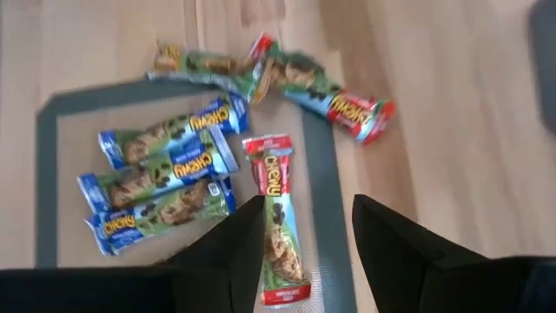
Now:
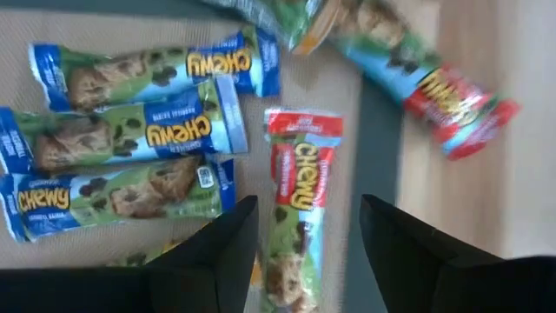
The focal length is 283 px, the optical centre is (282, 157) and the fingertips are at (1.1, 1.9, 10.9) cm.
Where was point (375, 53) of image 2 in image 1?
[301, 92]
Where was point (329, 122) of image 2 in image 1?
[283, 139]
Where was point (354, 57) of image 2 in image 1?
[290, 96]
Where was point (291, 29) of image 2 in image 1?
[247, 90]
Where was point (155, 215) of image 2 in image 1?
[188, 219]
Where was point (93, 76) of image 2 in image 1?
[137, 143]
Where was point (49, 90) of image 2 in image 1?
[111, 158]
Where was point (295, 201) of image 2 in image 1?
[269, 191]
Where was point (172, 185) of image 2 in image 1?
[195, 198]
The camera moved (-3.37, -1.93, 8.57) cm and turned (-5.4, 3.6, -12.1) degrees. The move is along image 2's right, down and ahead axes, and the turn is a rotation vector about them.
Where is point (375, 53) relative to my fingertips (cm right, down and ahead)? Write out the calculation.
Same point in image 1: (301, 92)
Lens distortion: small
Corrected for the turn = (301, 92) rotated by (5.4, -3.6, 12.1) degrees = (300, 67)
Shift in x = 300 - 375 = -75 px
Pixels from centre = 300 - 282 = 18 px
Depth = (focal length * move right - pixels from centre * move ahead) / shift = (283 * (-3.37) - 18 * 8.57) / (-75) = (-953.71 - 154.26) / (-75) = -1107.97 / (-75) = 14.8 cm
Right of the camera = (x - centre x) * depth / focal length = (375 - 282) * 14.8 / 283 = 4.9 cm
Down from the camera = (y - centre y) * depth / focal length = (53 - 157) * 14.8 / 283 = -5.4 cm
Offset = (right, down, depth) - fingertips = (4.9, -5.4, 14.8) - (1.1, 1.9, 10.9) = (3.8, -7.3, 3.9) cm
If I closed now, would that point be between the fingertips? no
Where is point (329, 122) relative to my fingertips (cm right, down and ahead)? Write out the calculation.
Same point in image 1: (283, 139)
Lens distortion: small
Corrected for the turn = (283, 139) rotated by (5.4, -3.6, 12.1) degrees = (272, 111)
Shift in x = 272 - 329 = -57 px
Pixels from centre = 272 - 282 = -10 px
Depth = (focal length * move right - pixels from centre * move ahead) / shift = (283 * (-3.37) - (-10) * 8.57) / (-57) = (-953.71 - (-85.7)) / (-57) = -868.01 / (-57) = 15.2 cm
Right of the camera = (x - centre x) * depth / focal length = (329 - 282) * 15.2 / 283 = 2.5 cm
Down from the camera = (y - centre y) * depth / focal length = (122 - 157) * 15.2 / 283 = -1.9 cm
Offset = (right, down, depth) - fingertips = (2.5, -1.9, 15.2) - (1.1, 1.9, 10.9) = (1.4, -3.8, 4.3) cm
If I closed now, would that point be between the fingertips? no
